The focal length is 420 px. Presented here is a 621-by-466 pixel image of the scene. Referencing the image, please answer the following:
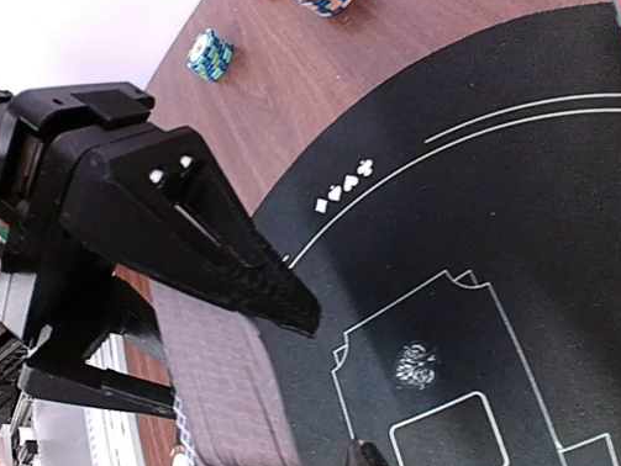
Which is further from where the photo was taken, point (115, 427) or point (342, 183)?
point (115, 427)

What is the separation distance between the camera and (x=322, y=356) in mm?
201

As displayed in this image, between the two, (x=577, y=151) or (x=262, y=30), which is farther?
(x=262, y=30)

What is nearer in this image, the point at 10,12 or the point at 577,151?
the point at 577,151

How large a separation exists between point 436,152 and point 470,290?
6.3 centimetres

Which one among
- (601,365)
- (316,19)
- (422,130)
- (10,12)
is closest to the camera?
(601,365)

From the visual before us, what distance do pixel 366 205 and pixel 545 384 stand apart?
0.381ft

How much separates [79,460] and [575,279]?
573 mm

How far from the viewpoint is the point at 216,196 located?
0.436ft

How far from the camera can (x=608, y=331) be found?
115mm

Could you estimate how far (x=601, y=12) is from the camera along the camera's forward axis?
129 millimetres

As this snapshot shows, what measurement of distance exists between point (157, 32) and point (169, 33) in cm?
1.7

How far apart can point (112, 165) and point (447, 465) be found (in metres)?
0.157

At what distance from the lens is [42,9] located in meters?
0.405

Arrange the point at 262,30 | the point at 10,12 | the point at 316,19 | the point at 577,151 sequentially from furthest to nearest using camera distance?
the point at 10,12 → the point at 262,30 → the point at 316,19 → the point at 577,151

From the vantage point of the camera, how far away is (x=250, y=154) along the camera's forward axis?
0.288 metres

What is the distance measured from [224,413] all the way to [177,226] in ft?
0.152

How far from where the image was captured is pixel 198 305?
10.6cm

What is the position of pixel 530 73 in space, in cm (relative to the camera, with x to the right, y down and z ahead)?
(9.3, -6.7, 15.2)

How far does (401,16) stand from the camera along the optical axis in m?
0.212

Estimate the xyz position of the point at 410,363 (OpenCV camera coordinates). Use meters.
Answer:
(0.042, 0.054, 0.167)

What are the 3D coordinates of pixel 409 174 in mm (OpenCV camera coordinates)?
(46, -27, 188)

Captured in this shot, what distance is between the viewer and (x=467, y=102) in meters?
0.172
